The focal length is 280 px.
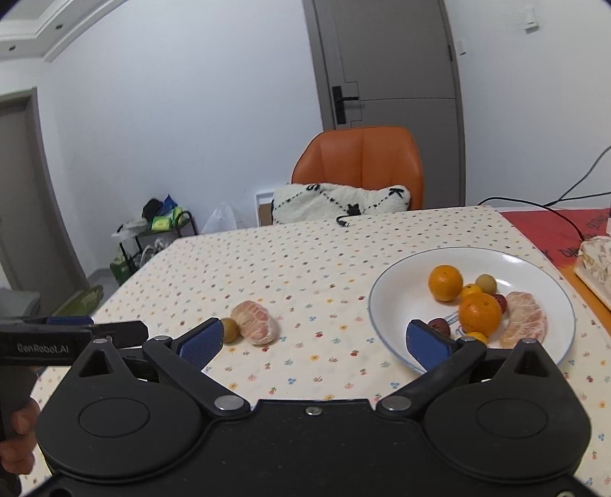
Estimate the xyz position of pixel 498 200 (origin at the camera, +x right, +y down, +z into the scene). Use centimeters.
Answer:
(93.9, -26.3, 121.6)

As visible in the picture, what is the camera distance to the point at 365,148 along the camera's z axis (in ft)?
3.073

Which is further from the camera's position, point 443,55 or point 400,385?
point 443,55

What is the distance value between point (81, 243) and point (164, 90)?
166.3cm

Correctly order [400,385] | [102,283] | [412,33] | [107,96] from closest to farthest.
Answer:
1. [400,385]
2. [412,33]
3. [107,96]
4. [102,283]

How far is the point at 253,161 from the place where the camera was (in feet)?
5.602

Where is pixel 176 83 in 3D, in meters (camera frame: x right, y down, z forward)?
(-0.912, -1.117, 1.488)

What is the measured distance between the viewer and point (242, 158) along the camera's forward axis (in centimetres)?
170.4

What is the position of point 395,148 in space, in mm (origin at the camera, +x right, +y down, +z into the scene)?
(263, -338, 858)

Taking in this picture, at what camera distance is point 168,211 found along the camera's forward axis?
1779mm

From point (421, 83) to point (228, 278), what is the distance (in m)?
1.618

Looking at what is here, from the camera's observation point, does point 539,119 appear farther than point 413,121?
No

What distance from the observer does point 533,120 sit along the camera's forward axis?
0.774 meters

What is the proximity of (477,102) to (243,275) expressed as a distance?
1.526m

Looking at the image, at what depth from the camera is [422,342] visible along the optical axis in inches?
4.20

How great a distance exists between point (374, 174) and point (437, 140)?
914mm

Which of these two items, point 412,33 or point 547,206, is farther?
point 412,33

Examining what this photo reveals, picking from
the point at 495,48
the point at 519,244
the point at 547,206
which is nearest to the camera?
the point at 519,244

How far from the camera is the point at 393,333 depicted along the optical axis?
0.236 m

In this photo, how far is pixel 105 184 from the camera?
1.832 metres

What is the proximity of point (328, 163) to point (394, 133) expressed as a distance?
254 millimetres

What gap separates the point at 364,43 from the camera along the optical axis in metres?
1.312

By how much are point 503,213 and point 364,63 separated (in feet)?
4.461
